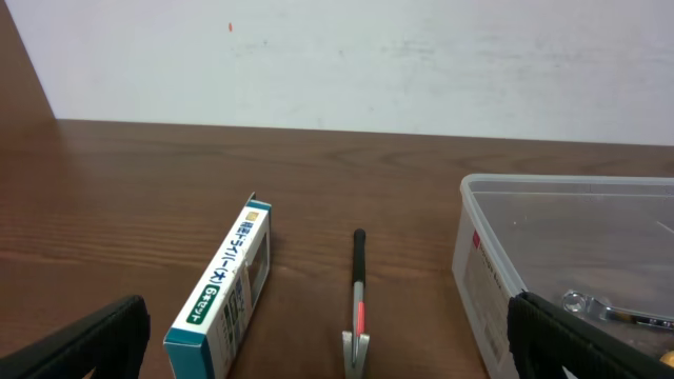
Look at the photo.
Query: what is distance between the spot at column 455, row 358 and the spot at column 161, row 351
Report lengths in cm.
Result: 24.5 centimeters.
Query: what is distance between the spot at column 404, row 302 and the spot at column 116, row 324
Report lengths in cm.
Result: 26.1 centimeters.
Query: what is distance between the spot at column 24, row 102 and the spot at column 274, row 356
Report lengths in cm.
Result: 64.5 centimeters.
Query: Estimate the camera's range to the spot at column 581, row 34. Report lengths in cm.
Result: 49.3 centimeters.
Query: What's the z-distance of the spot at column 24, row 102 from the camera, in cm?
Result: 57.7 centimeters.
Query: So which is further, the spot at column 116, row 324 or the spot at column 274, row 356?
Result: The spot at column 274, row 356.
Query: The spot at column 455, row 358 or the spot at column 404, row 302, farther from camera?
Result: The spot at column 404, row 302.
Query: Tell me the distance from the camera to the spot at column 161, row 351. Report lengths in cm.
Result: 7.2 centimeters.
